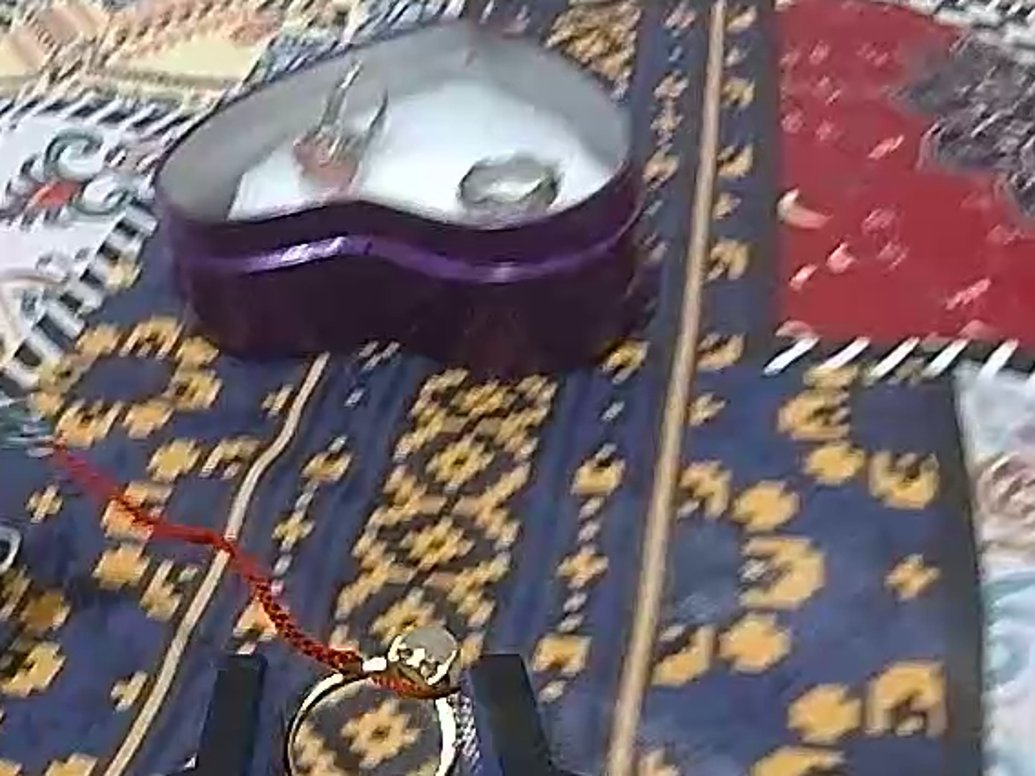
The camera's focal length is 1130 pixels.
Operator: How wide must the gripper open to fit around the purple heart-shaped box?
Robot: 9.0 cm.
Operator: Which is at less depth: the patchwork-print bedspread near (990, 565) or the purple heart-shaped box?
Robot: The patchwork-print bedspread.
